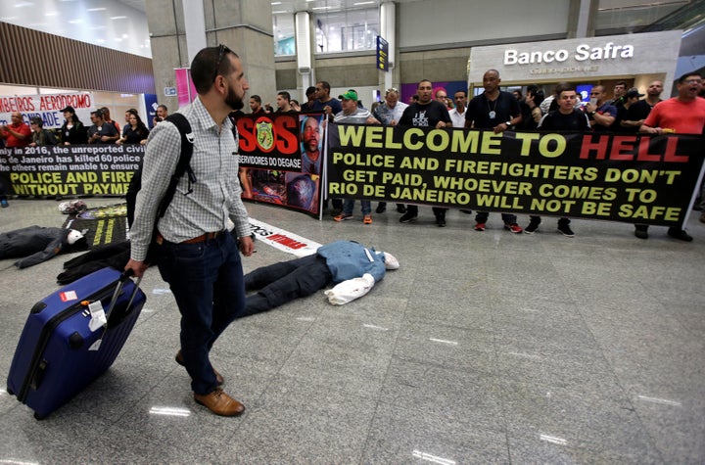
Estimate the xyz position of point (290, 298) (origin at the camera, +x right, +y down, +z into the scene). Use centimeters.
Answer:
(-52, 54, 323)

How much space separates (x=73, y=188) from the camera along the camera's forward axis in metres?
7.52

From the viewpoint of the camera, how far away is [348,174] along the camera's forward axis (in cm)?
568

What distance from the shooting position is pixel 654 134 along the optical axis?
4.66m

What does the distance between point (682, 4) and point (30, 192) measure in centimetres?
2157

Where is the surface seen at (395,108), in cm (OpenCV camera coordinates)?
(68, -199, 624)

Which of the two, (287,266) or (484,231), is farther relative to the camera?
(484,231)

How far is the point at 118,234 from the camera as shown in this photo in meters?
5.00

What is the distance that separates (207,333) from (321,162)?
4.19 meters

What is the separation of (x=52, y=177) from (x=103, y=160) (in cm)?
106

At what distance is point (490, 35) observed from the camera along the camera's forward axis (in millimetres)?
17312

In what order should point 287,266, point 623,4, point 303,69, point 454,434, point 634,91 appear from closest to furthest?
point 454,434
point 287,266
point 634,91
point 623,4
point 303,69

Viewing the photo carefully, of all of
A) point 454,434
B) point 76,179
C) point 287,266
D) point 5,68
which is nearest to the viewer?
point 454,434

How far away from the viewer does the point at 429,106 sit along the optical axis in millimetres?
5340

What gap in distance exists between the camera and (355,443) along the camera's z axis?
1.85 metres

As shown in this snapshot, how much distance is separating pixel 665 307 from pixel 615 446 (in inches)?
75.7

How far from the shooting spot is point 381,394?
2.19 m

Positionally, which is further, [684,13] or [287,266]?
[684,13]

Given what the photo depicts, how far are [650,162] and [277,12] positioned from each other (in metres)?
19.1

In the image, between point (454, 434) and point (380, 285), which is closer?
point (454, 434)

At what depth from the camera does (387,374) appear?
2354 mm

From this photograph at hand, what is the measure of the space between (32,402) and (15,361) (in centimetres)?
22

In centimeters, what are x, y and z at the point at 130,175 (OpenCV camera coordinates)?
(-419, -107, 738)
